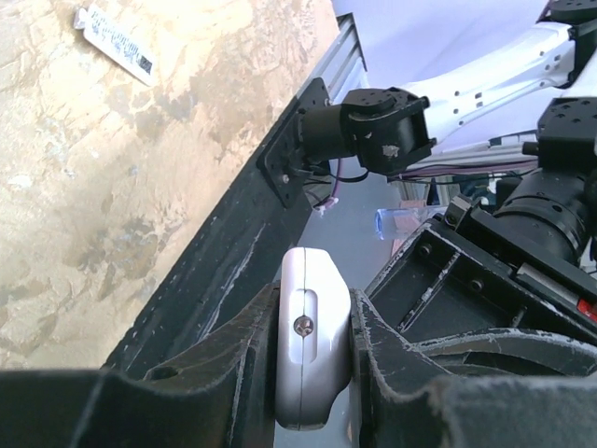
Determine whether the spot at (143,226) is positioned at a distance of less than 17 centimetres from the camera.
no

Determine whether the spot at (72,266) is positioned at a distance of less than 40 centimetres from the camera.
yes

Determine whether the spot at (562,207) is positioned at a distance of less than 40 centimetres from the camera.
yes

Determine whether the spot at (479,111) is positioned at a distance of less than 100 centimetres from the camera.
yes

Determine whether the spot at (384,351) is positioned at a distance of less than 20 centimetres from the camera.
yes

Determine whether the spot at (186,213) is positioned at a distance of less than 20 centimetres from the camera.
no

